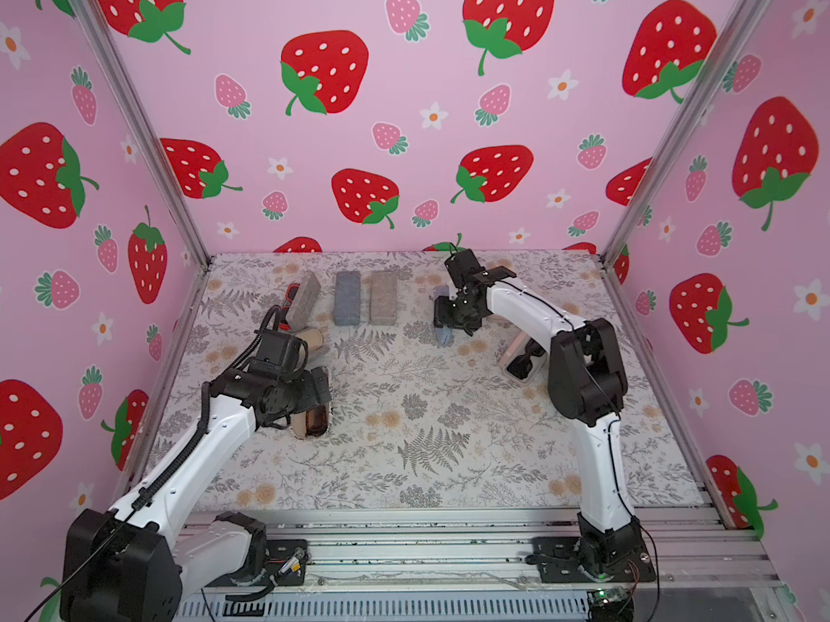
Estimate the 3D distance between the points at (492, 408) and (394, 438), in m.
0.229
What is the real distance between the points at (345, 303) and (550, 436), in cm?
56.9
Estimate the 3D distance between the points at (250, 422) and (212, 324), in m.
0.604
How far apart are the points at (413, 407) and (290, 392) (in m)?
0.339
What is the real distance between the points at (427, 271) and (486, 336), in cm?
25.5
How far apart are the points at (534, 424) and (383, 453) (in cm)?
33.4
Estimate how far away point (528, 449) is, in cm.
88.6
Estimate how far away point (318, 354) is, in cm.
98.6
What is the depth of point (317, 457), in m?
0.877
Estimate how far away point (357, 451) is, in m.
0.886
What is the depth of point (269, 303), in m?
1.131
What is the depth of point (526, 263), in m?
1.230
